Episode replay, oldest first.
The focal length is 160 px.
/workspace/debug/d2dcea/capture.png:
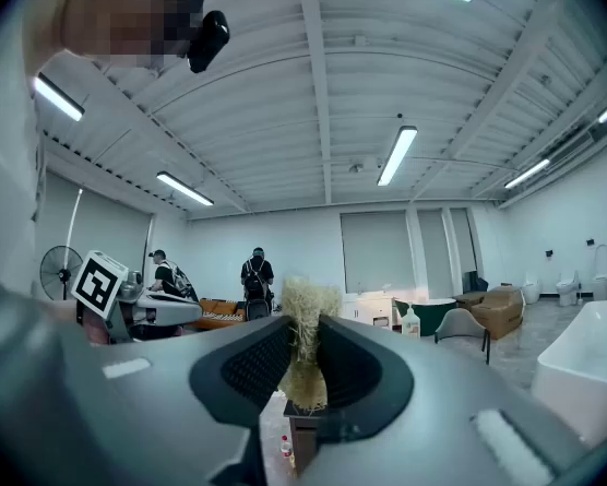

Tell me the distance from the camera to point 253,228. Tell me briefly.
Depth: 3.67 metres.
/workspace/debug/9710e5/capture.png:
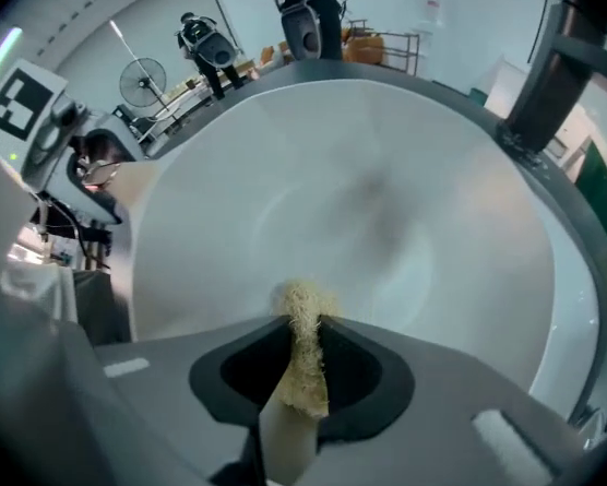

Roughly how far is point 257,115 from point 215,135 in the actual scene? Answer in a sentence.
They're about 0.05 metres apart.
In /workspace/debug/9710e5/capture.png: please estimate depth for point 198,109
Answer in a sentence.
That's 2.28 metres.
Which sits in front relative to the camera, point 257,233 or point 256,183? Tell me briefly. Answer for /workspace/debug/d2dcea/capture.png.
Point 256,183, by the look of it.
